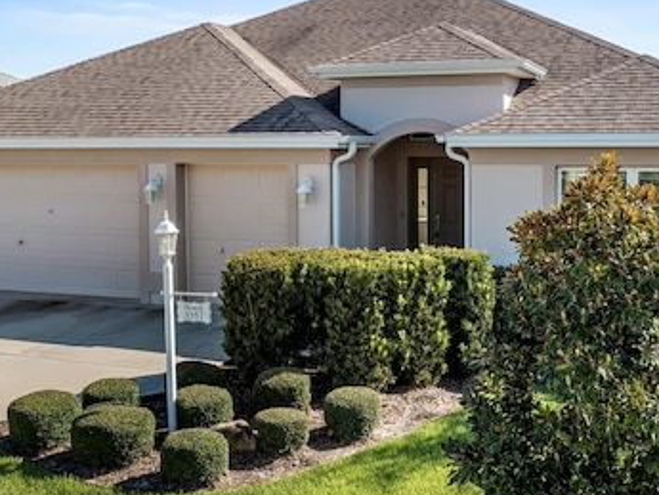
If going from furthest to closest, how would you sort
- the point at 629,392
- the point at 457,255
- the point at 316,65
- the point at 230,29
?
the point at 230,29 → the point at 316,65 → the point at 457,255 → the point at 629,392

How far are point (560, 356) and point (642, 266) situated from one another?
71 cm

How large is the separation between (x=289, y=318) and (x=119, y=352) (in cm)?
331

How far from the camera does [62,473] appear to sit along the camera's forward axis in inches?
298

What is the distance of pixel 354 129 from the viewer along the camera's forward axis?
15032 millimetres

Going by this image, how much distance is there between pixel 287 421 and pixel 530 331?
3.08 meters

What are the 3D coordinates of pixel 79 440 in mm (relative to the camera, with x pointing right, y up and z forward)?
(-2148, -1654, 7580)

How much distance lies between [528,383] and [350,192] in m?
9.50

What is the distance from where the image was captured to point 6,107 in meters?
17.2

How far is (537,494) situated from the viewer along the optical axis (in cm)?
543

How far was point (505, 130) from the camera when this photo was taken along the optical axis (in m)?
13.3

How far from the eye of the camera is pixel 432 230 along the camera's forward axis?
16.8 m

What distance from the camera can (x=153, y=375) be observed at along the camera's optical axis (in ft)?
34.6

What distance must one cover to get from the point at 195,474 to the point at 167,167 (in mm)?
8632

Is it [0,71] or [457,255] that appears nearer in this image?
[457,255]

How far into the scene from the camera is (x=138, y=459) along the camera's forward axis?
304 inches

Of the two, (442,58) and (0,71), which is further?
(0,71)

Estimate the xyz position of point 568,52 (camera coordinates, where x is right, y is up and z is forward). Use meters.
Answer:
(4.58, 3.73, 16.42)

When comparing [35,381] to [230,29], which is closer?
[35,381]

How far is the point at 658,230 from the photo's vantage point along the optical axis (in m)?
5.11

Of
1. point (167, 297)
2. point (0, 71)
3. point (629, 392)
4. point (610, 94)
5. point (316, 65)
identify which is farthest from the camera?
point (0, 71)

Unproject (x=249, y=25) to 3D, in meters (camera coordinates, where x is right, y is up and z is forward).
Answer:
(-1.88, 5.19, 20.22)

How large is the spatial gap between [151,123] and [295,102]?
2538 millimetres
